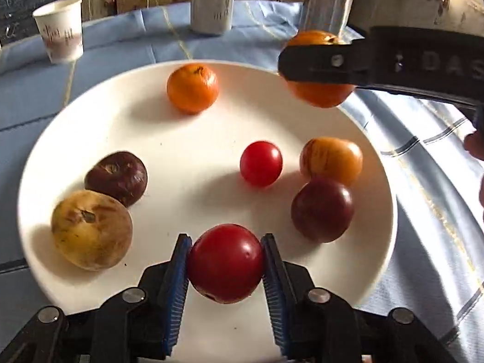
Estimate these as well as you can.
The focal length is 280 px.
For the glossy red tomato seen at (x=225, y=262) to get to the dark purple plum, it must be dragged across the image to the right.
the glossy red tomato seen at (x=225, y=262) is the destination; in depth from the camera, the small orange mandarin goes closer
Moving the glossy red tomato seen at (x=225, y=262) over to the brownish-yellow blemished fruit seen at (x=90, y=230) requires a horizontal shift in the frame to the left.
